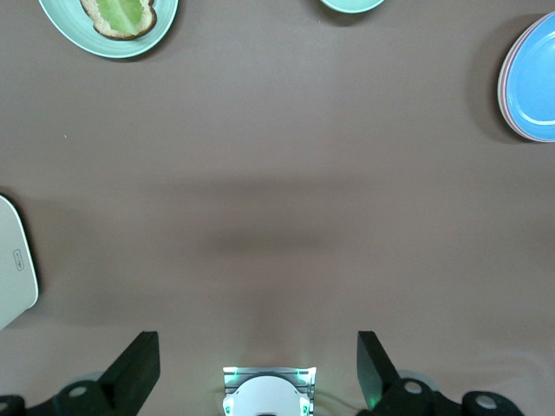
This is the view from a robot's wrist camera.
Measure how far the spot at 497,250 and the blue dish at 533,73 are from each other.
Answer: about 31 centimetres
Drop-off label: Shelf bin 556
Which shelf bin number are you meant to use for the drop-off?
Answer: Bin 556
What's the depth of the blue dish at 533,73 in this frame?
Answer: about 53 centimetres
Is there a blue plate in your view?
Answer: Yes, there is a blue plate on the right side.
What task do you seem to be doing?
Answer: Making a sandwich or handling tableware
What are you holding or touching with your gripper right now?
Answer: Nothing
